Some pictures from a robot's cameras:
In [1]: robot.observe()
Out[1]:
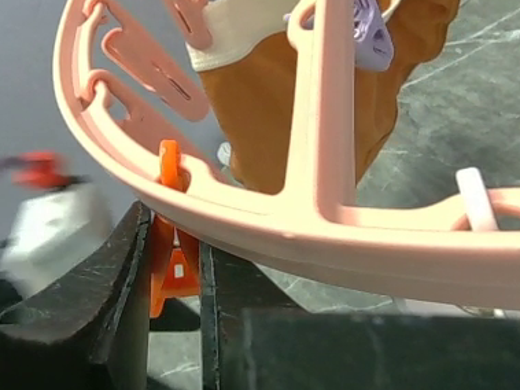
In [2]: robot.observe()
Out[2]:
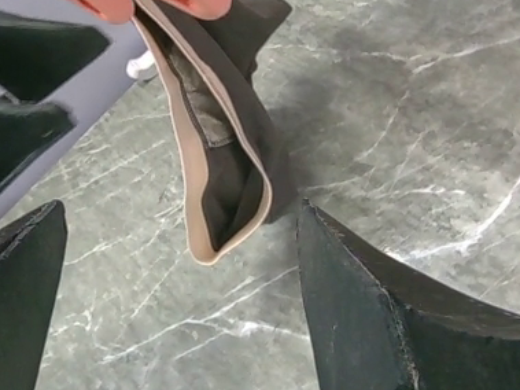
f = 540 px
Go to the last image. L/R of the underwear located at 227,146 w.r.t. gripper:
right
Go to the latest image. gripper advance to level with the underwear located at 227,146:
19.1 centimeters
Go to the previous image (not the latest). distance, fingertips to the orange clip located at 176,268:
1.5 centimeters
